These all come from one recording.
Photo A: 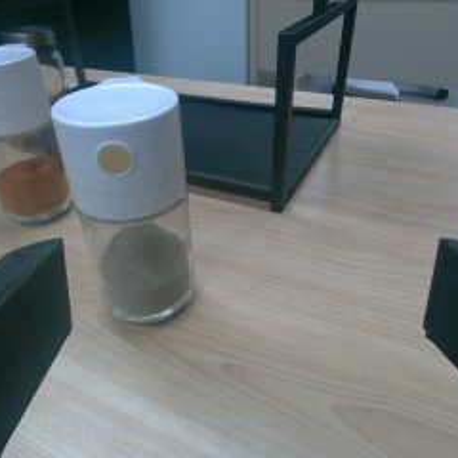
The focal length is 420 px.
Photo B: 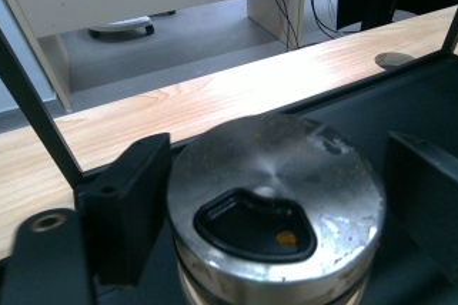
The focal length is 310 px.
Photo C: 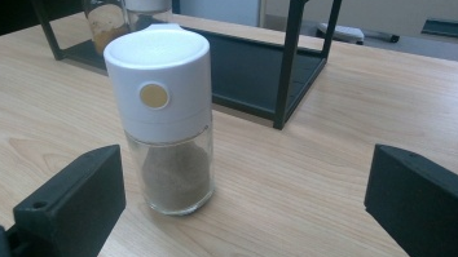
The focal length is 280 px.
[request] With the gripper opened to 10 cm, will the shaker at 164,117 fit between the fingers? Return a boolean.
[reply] true
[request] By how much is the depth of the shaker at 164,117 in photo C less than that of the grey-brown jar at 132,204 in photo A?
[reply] 4.1 cm
